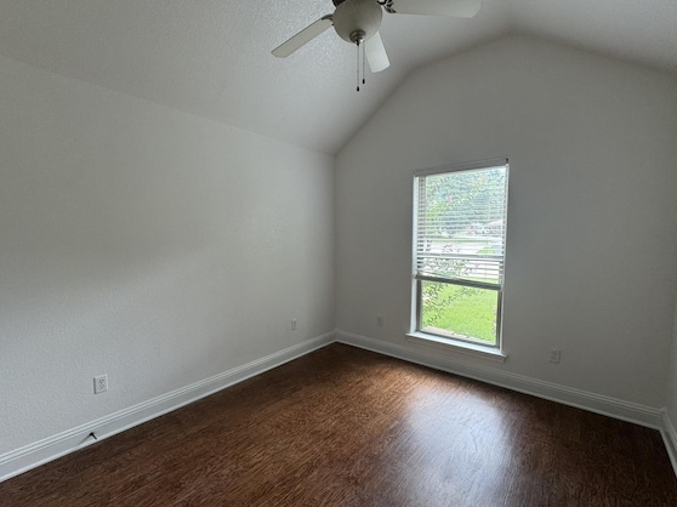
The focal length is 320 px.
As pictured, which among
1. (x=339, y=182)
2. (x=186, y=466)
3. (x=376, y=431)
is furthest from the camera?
(x=339, y=182)

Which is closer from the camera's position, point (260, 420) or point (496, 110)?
point (260, 420)

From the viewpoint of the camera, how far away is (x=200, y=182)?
2.67m

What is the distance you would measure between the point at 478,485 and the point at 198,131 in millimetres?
3081

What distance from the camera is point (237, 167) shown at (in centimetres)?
293

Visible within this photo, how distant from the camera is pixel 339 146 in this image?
381 cm

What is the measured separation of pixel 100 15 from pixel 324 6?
4.29 feet

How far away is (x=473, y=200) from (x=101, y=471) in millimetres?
3409

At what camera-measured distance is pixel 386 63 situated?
1993 millimetres

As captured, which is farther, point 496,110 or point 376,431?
point 496,110

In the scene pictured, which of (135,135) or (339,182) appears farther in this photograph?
(339,182)

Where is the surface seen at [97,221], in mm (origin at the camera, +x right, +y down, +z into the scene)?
(-1592, -209, 2103)

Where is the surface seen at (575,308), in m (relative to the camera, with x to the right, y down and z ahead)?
(1.85, 0.44, 2.56)

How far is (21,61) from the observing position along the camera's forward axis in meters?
1.79

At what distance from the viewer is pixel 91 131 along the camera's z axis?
6.75 ft

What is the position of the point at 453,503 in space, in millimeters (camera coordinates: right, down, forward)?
(584, 1284, 1628)

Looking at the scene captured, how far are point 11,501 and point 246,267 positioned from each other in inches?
80.2

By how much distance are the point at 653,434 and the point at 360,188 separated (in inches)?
123

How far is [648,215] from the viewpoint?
89.8 inches

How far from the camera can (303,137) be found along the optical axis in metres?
3.39

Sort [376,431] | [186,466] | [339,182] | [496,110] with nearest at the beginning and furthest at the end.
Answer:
1. [186,466]
2. [376,431]
3. [496,110]
4. [339,182]

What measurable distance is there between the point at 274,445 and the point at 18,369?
158 centimetres

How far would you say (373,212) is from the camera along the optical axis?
3681 millimetres
